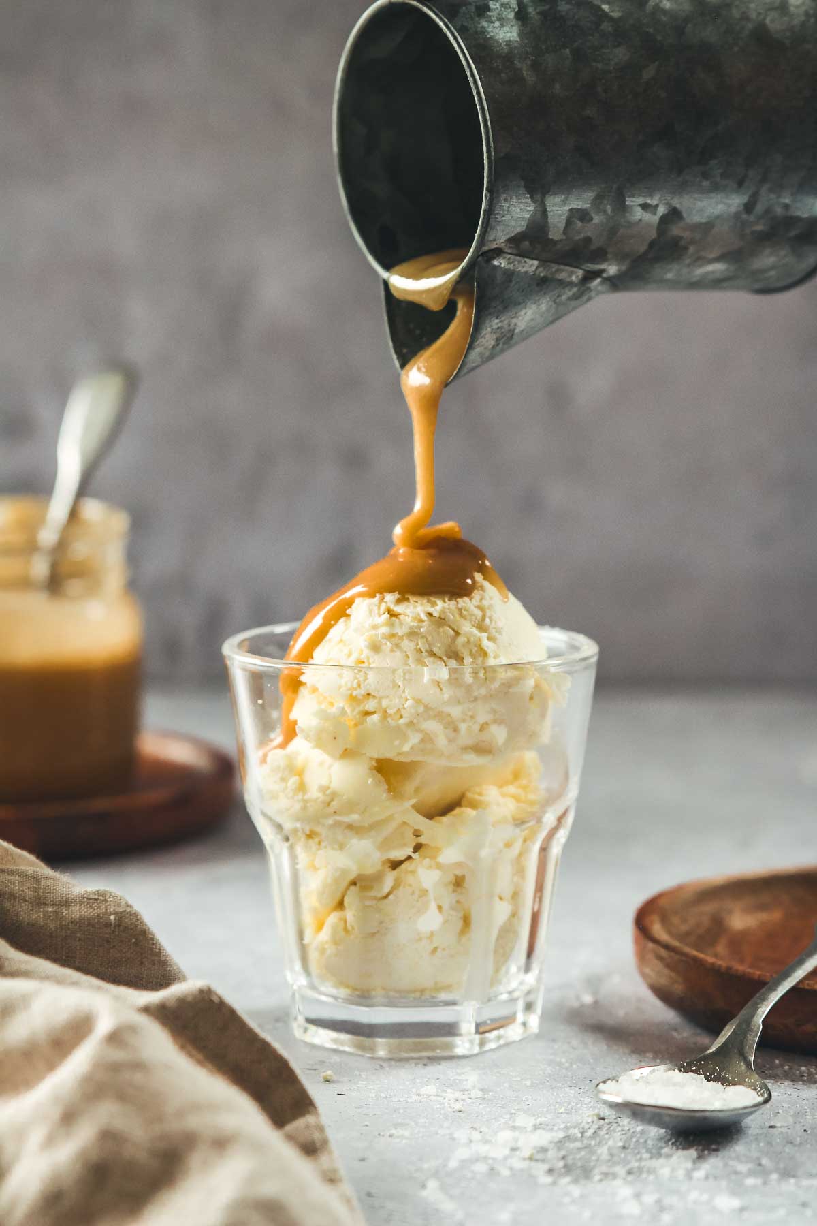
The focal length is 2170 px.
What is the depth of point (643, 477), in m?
0.859
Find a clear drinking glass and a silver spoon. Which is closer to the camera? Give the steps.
Clear drinking glass: pixel (414, 835), depth ≈ 44.0 cm
Silver spoon: pixel (79, 455), depth ≈ 65.9 cm
Depths: 44.0 < 65.9
Answer: clear drinking glass
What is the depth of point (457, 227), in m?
0.479
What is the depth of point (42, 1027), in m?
0.378
